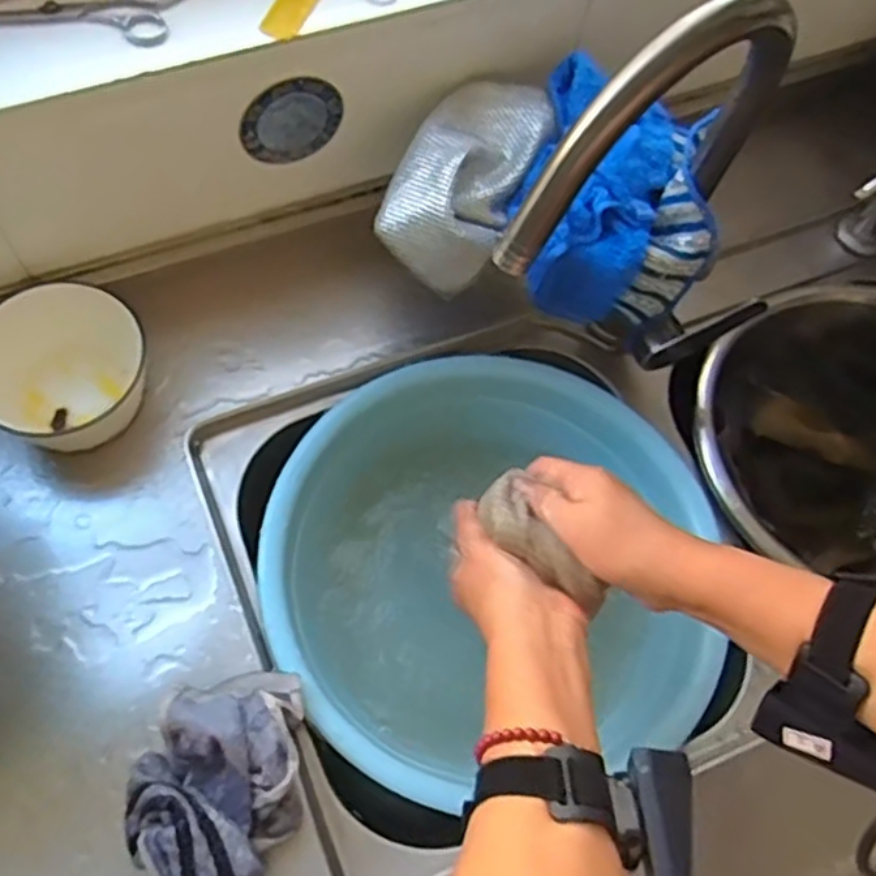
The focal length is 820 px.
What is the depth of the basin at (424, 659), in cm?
66.4
